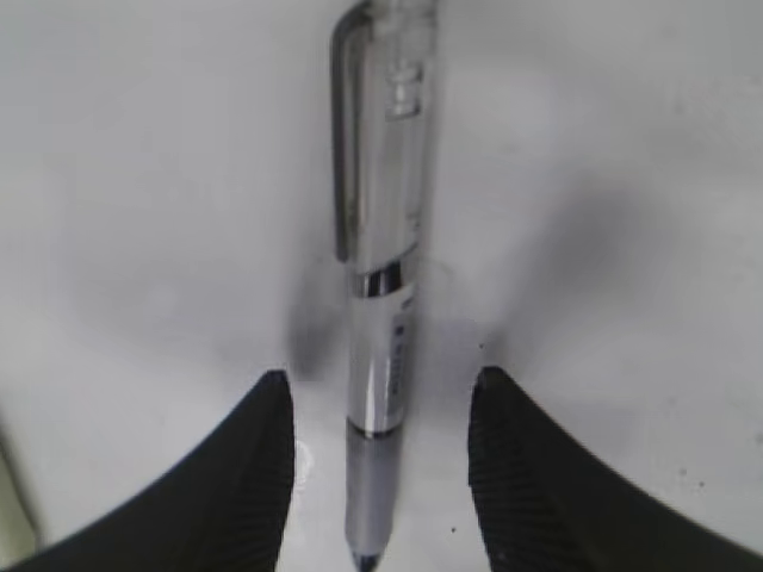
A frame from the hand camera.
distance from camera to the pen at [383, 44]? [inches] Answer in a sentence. Looking through the camera, the pen at [383, 44] is about 3.3 in away.
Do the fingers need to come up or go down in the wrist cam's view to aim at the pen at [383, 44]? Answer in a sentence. Judging by the wrist camera, the tool tip reaches alignment with the pen at [383, 44] by moving up.
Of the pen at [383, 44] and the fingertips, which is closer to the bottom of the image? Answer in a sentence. The fingertips are nearer the bottom of the image than the pen at [383, 44].
